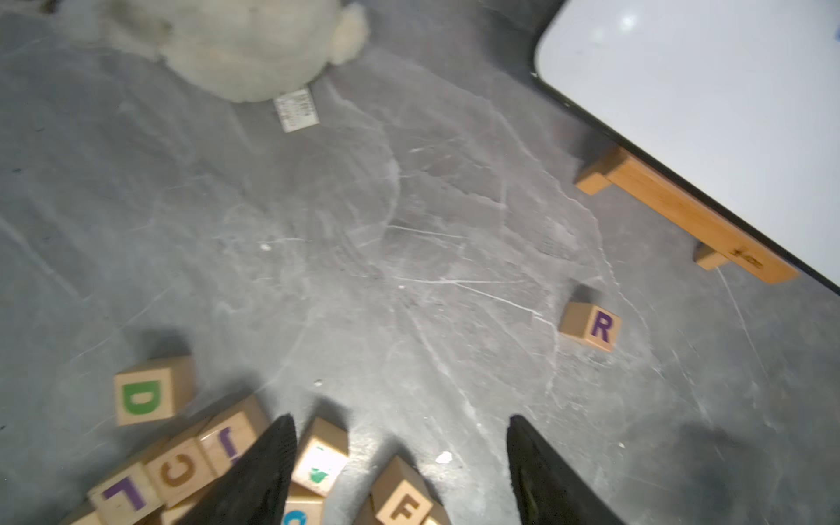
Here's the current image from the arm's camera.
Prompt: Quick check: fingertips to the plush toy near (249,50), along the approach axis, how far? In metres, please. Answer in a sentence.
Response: Only counting the approach direction, the plush toy near (249,50) is forward of the fingertip plane by 0.140 metres.

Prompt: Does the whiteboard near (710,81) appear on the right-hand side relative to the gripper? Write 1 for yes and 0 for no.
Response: 1

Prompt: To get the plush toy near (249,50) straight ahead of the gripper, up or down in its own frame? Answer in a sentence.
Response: To aim directly at the plush toy near (249,50), the end effector must shift, in its own frame, up.

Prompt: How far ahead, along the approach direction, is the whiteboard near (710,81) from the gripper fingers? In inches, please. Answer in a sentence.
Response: Looking down the gripper's axis, the fingertips are behind the whiteboard near (710,81) by 6.2 inches.

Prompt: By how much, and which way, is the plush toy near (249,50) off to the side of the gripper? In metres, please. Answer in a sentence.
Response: The lateral offset of the plush toy near (249,50) from the gripper fingertips is 0.090 metres to the left.

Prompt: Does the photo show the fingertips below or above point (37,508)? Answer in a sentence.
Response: The fingertips appear above point (37,508) in the photo.

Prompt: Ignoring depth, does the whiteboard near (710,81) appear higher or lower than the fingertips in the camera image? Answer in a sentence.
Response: In the camera image, the whiteboard near (710,81) appears higher than the fingertips.

